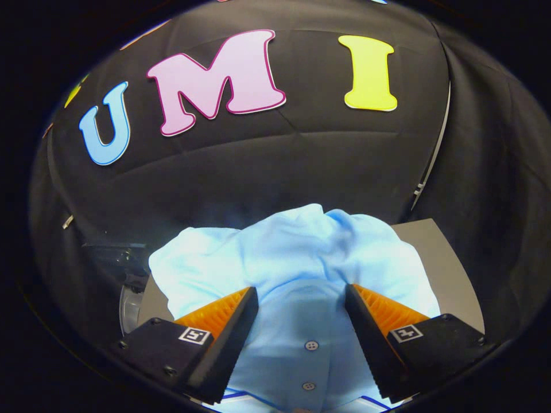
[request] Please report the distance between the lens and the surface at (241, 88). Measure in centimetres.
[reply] I'd say 37.3 centimetres.
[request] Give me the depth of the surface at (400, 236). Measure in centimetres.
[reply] I'd say 18.8 centimetres.
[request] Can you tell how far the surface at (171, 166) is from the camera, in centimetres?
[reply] Maybe 50.9 centimetres.
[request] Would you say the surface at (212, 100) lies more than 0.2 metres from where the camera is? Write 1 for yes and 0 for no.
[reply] 1
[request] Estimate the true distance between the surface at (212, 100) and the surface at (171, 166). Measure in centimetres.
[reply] It's about 25.3 centimetres.
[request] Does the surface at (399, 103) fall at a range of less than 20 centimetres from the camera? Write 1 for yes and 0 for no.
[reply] 0
